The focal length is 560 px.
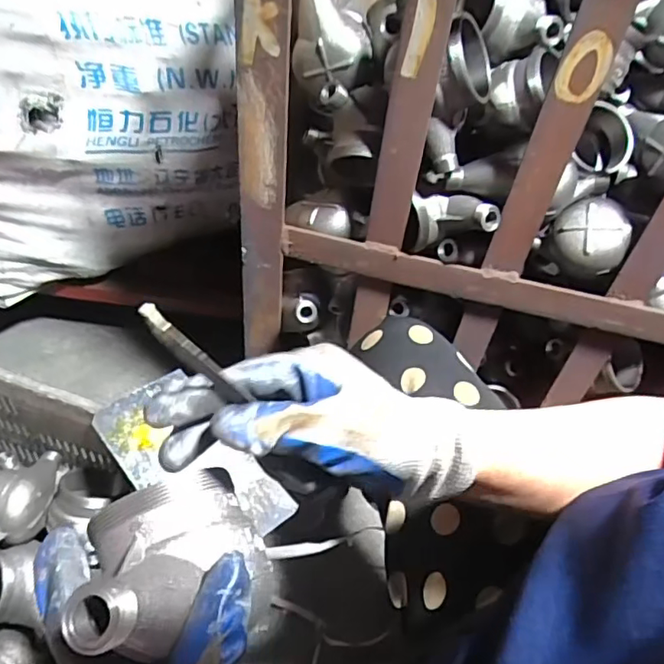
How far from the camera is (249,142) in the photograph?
56.0cm

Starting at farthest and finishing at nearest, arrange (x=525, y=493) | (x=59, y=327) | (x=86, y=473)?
1. (x=59, y=327)
2. (x=86, y=473)
3. (x=525, y=493)

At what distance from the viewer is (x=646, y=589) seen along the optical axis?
214 mm

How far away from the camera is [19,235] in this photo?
2.881ft

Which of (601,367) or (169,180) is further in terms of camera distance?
(169,180)

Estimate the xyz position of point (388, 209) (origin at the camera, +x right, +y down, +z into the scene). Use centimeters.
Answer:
(6.0, -12.9, 59.1)

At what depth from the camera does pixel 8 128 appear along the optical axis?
73.8 cm

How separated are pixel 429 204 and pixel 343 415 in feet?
1.23

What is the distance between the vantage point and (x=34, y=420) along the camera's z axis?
0.70 metres

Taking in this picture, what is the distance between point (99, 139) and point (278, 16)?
0.42 m

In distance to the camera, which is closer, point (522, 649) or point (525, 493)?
point (522, 649)

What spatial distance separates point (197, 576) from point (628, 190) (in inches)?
25.06

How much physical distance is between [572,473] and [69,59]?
73.9 cm

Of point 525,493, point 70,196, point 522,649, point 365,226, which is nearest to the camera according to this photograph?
point 522,649

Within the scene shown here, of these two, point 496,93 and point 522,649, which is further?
point 496,93

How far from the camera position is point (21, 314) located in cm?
108.8

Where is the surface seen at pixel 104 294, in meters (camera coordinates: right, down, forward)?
(-0.410, -0.068, 1.011)

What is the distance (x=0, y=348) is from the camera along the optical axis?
103.5 cm

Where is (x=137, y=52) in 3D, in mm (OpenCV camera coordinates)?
(-254, -365, 732)

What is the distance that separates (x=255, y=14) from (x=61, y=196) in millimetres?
511

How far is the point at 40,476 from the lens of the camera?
2.301 feet

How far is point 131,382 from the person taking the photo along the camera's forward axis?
1017 mm

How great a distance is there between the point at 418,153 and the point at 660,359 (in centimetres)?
44.9
